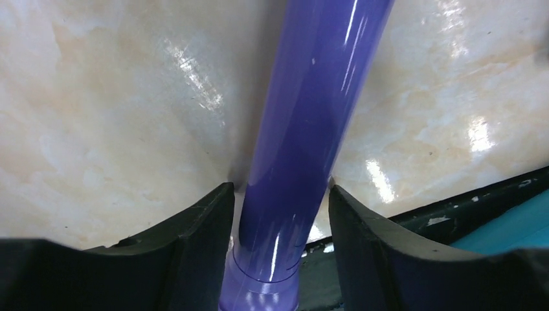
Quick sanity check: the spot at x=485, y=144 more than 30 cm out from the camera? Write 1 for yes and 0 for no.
0

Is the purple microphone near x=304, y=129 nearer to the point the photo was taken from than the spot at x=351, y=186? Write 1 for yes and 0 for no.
1

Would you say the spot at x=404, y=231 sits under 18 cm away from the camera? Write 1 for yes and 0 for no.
1

